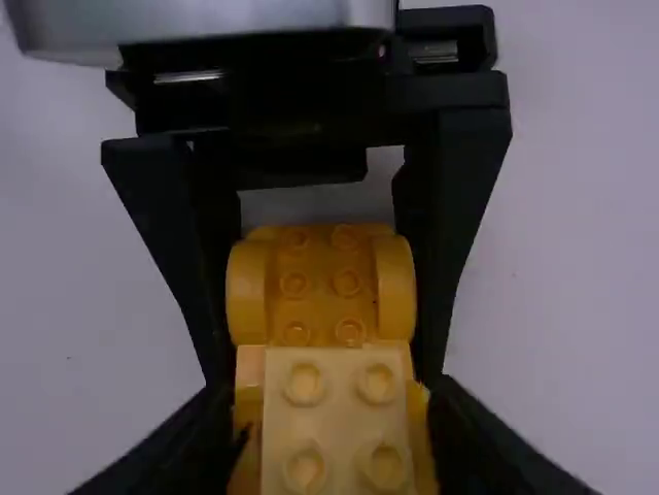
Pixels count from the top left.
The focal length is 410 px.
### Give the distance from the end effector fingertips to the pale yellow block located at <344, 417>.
approximately 0.8 cm

